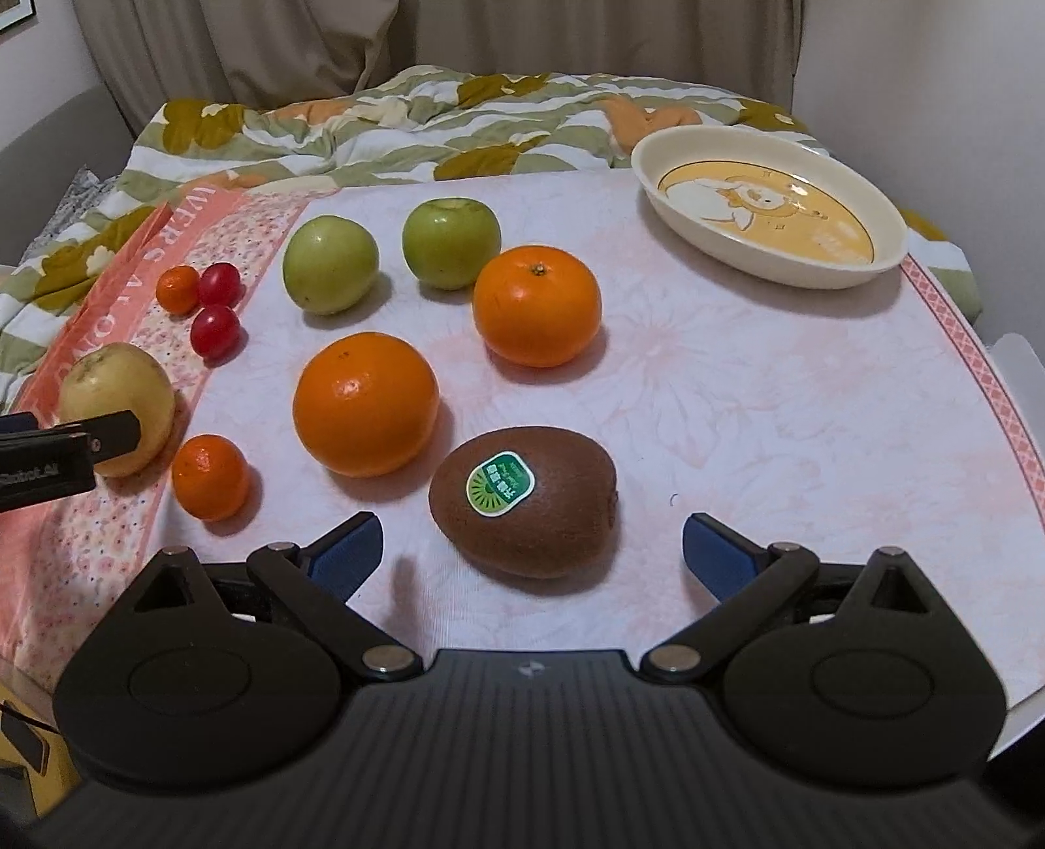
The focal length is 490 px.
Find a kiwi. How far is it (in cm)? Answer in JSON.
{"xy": [523, 503], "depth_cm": 13.9}
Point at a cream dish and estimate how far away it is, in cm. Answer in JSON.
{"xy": [771, 262], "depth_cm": 22.1}
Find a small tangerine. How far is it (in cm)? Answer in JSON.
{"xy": [211, 477], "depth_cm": 16.4}
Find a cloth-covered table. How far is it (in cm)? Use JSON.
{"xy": [752, 405], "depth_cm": 20.1}
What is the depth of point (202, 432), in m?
0.21
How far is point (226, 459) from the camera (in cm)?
17.1
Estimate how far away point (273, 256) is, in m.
0.30
